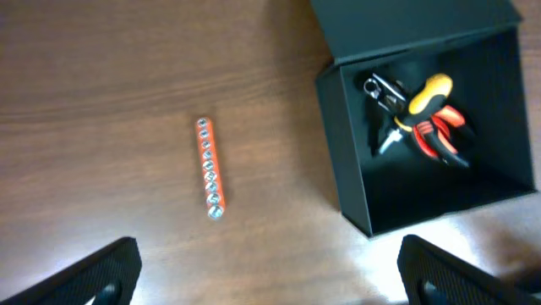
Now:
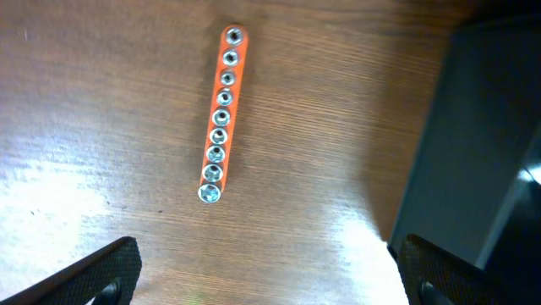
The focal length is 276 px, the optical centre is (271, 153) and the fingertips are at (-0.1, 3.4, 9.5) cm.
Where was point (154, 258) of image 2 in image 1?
[195, 274]
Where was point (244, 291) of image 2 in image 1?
[264, 281]
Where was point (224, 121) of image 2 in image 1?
[212, 167]
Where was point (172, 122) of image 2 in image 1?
[182, 179]
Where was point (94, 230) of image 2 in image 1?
[150, 268]
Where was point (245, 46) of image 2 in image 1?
[210, 125]
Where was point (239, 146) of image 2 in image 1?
[226, 179]
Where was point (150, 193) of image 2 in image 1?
[180, 229]
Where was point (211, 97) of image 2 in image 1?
[200, 156]
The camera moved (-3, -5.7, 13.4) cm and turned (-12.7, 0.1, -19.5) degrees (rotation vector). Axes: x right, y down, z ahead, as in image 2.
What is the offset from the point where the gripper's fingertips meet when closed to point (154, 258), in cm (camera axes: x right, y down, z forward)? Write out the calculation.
Match in image 1: (195, 274)
Lens distortion: small
Without the rotation = (195, 274) rotated by (12.7, -0.1, 19.5) degrees = (175, 178)
Shift in y = 178 - 258 = -80 px
Pixels from centre = 178 - 153 = 25 px
Depth = (focal length · move down - pixels from centre · move ahead) / shift = (276 · (-5.7) - 25 · 13.4) / (-80) = (-1573.2 - 335) / (-80) = -1908.2 / (-80) = 23.9 cm
Right of the camera ≈ -10.3 cm
Down from the camera ≈ 9.2 cm
Offset = (right, down, depth) - fingertips = (-10.3, 9.2, 23.9) - (-0.1, 3.4, 9.5) = (-10.2, 5.8, 14.4) cm
Between the fingers? no
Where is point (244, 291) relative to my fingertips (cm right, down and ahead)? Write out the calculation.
Match in image 1: (264, 281)
Lens distortion: small
Without the rotation = (264, 281) rotated by (12.7, -0.1, 19.5) degrees = (235, 205)
Shift in y = 205 - 291 = -86 px
Pixels from centre = 205 - 153 = 52 px
Depth = (focal length · move down - pixels from centre · move ahead) / shift = (276 · (-5.7) - 52 · 13.4) / (-86) = (-1573.2 - 696.8) / (-86) = -2270 / (-86) = 26.4 cm
Right of the camera = (x - centre x) · depth / focal length = (244 - 271) · 26.4 / 276 = -2.6 cm
Down from the camera = (y - centre y) · depth / focal length = (291 - 153) · 26.4 / 276 = 13.2 cm
Offset = (right, down, depth) - fingertips = (-2.6, 13.2, 26.4) - (-0.1, 3.4, 9.5) = (-2.5, 9.8, 16.9) cm
Between the fingers? no
